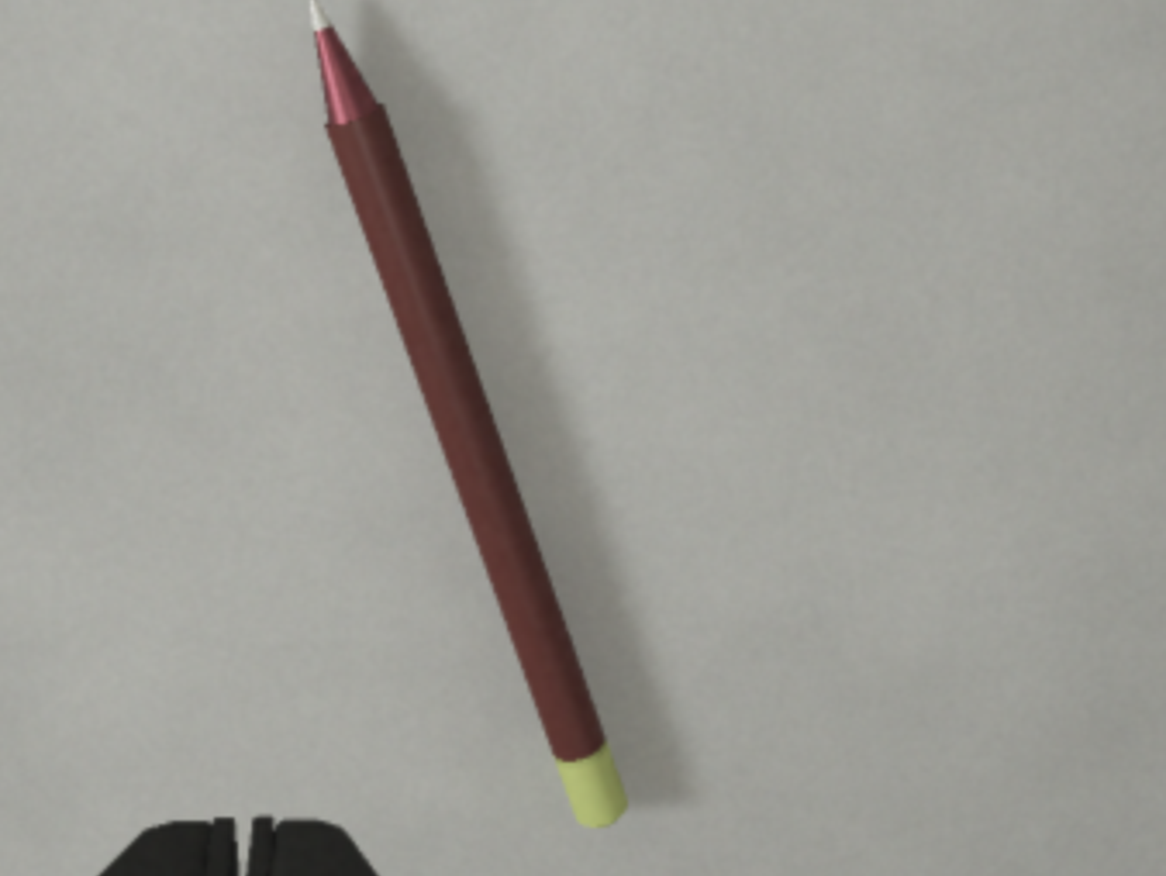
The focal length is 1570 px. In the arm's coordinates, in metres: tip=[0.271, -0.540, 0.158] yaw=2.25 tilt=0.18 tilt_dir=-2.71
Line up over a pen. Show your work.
Pen: pixel (467, 429)
Spot straight below the gripper: (304, 270)
Offset right in the picture ~ 0.020 m
Offset up in the picture ~ -0.019 m
Picture right, in the arm's axes = (cos(yaw), sin(yaw)) = (cos(2.25), sin(2.25)) = (-0.628, 0.778)
Picture up, in the arm's axes = (-sin(yaw), cos(yaw)) = (-0.778, -0.628)
Move = offset right * picture right + offset up * picture up = 0.020 * (-0.628, 0.778) + (-0.019) * (-0.778, -0.628) = (0.002, 0.027) m
Target = tip + move = (0.271, -0.540) + (0.002, 0.027) = (0.273, -0.513) m
Length of the move = sqrt(0.002**2 + 0.027**2) = 0.027 m
Lined up to begin with (within 0.02 m)? 0.027 >= 0.02, so no
